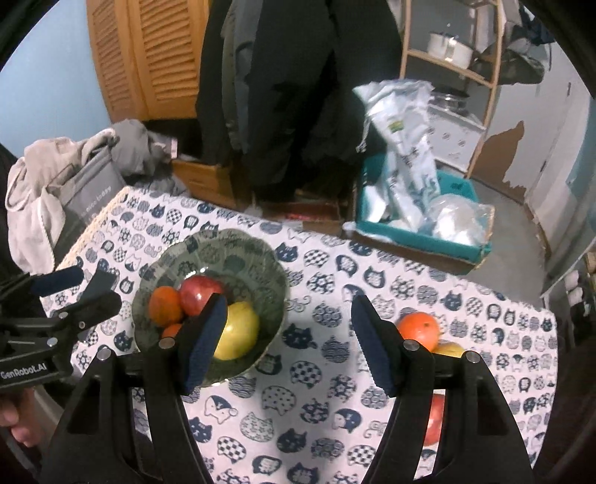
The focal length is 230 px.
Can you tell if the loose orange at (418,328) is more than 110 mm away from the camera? yes
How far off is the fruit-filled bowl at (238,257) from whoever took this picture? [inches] 15.3 in
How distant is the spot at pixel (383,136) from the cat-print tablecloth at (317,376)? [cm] 43.7 cm
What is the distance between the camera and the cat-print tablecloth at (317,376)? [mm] 252 mm
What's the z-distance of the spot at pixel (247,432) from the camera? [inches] 7.9 in
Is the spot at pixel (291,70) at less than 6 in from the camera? no
